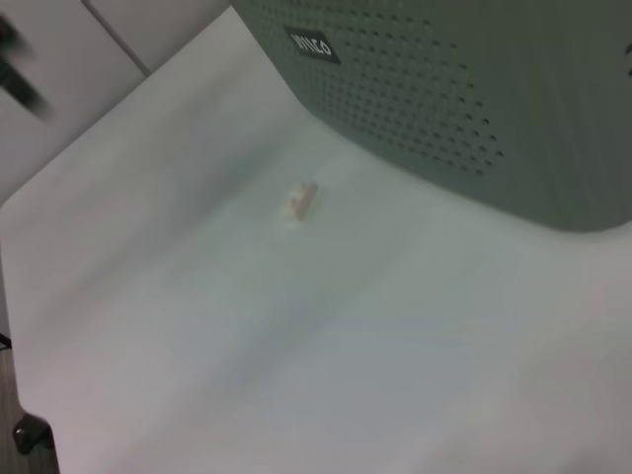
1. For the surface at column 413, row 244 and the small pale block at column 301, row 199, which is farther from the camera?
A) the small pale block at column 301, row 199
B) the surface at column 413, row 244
A
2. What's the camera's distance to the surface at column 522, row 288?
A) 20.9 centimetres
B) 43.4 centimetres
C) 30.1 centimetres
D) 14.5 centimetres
C
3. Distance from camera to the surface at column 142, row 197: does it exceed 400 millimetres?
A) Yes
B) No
A
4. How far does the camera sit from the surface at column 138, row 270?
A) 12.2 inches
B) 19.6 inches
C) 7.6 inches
B
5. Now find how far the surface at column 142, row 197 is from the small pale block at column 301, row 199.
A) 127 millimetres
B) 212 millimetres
B
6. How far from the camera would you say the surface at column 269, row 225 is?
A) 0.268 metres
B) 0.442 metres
B
